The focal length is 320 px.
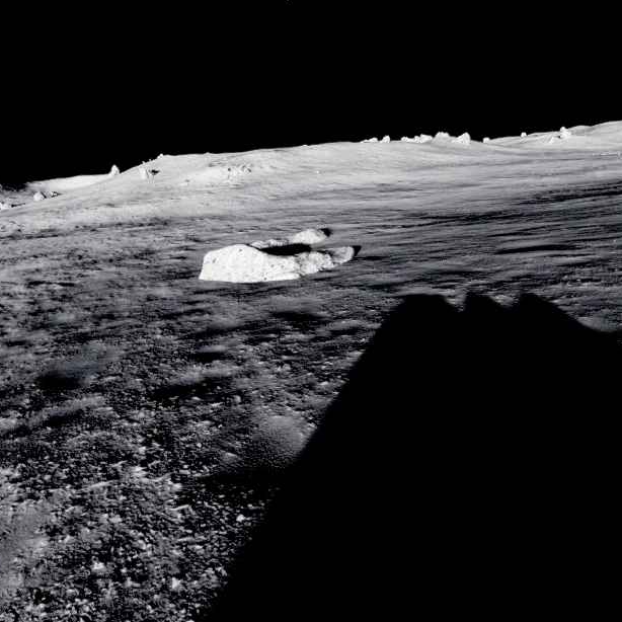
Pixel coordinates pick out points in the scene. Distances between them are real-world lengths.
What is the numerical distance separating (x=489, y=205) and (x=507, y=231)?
38.3 feet

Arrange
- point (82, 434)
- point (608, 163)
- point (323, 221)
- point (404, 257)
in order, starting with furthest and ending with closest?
1. point (608, 163)
2. point (323, 221)
3. point (404, 257)
4. point (82, 434)

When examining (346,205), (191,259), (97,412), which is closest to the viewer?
(97,412)

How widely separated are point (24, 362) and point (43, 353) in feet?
1.31

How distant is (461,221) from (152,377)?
55.5 ft

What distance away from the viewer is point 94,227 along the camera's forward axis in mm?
34058

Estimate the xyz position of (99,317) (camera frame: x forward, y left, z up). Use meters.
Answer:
(8.93, 5.85, -0.18)

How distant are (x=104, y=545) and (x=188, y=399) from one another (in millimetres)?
1872

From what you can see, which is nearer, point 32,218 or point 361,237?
point 361,237

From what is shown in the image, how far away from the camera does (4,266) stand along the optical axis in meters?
18.9

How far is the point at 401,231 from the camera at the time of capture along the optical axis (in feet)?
54.5

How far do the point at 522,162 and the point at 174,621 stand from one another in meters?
65.8

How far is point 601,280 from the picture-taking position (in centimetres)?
580

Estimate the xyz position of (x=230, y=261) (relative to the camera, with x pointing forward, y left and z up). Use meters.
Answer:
(11.05, 2.75, 1.68)

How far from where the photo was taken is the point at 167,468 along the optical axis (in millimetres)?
2950

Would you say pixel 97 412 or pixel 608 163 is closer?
pixel 97 412

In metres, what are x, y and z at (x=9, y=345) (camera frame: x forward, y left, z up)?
(7.57, 7.09, -0.82)

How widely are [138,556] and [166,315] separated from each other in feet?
21.7

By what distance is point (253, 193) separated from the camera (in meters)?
45.3

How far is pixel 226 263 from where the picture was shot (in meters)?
11.2

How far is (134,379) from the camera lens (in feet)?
16.1

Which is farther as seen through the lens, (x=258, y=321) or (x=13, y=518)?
(x=258, y=321)

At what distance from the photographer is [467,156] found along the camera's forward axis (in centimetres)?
6552
